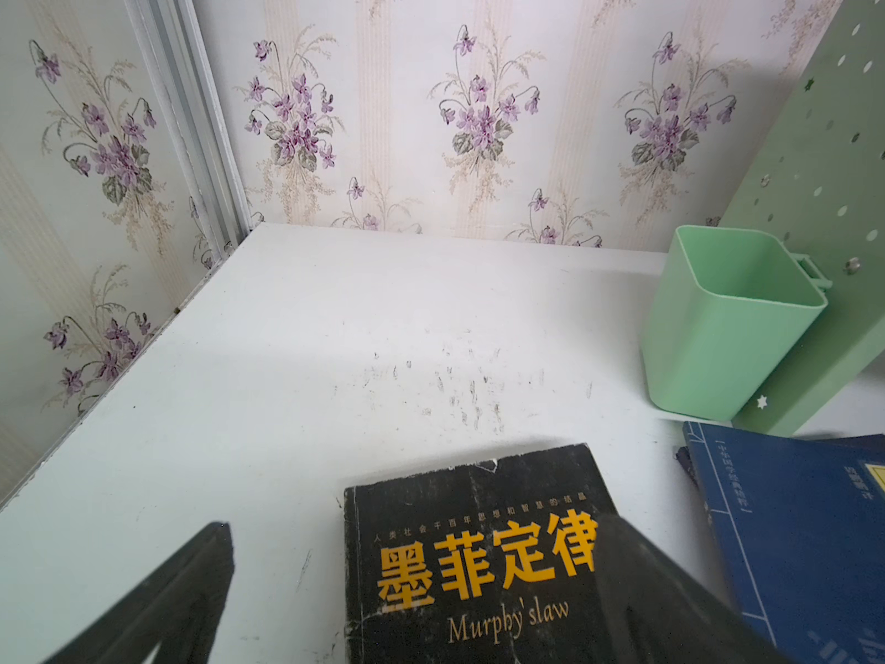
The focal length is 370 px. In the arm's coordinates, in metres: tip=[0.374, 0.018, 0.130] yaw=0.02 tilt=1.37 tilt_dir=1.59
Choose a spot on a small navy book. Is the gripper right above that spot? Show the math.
Small navy book: pixel (831, 519)
Going straight down, the gripper lands: below the image
Error right in the image ≈ 0.218 m
Error up in the image ≈ 0.050 m
Image right, in the arm's axes = (cos(yaw), sin(yaw)) = (cos(0.02), sin(0.02)) = (1.000, 0.020)
Image up, in the arm's axes = (-sin(yaw), cos(yaw)) = (-0.020, 1.000)
Move = error right × image right + error up × image up = 0.218 × (1.000, 0.020) + 0.050 × (-0.020, 1.000) = (0.217, 0.054) m
Goal = tip + move = (0.374, 0.018) + (0.217, 0.054) = (0.591, 0.072) m
Length of the move = √(0.217² + 0.054²) = 0.224 m
Lined up (within 0.02 m)? 0.224 ≥ 0.02, so no
